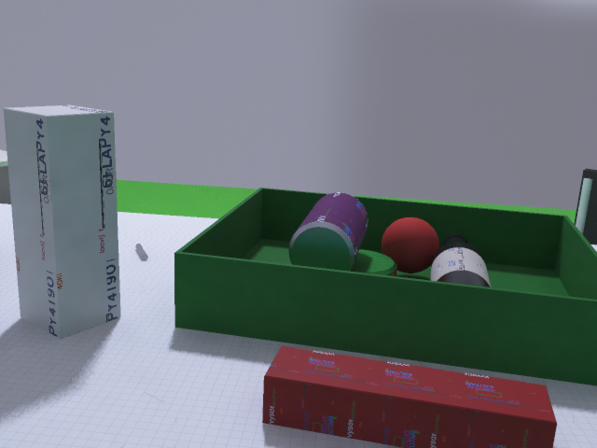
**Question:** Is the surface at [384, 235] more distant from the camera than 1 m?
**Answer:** Nope

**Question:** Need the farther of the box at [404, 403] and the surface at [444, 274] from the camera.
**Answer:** The surface at [444, 274]

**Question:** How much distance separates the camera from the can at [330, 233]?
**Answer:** 0.600 m

